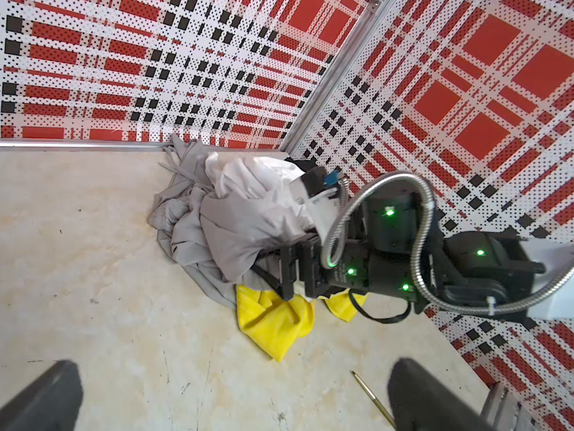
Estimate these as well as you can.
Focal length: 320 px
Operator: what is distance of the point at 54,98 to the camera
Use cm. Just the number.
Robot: 49.1
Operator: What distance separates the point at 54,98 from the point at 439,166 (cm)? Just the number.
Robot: 81.4
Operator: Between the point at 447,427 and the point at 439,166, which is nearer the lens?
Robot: point at 447,427
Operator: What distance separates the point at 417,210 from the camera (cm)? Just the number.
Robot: 35.1
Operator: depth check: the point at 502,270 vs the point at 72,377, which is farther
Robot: point at 502,270
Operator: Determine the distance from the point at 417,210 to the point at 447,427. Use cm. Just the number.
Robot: 29.2
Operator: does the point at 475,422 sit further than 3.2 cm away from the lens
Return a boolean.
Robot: true
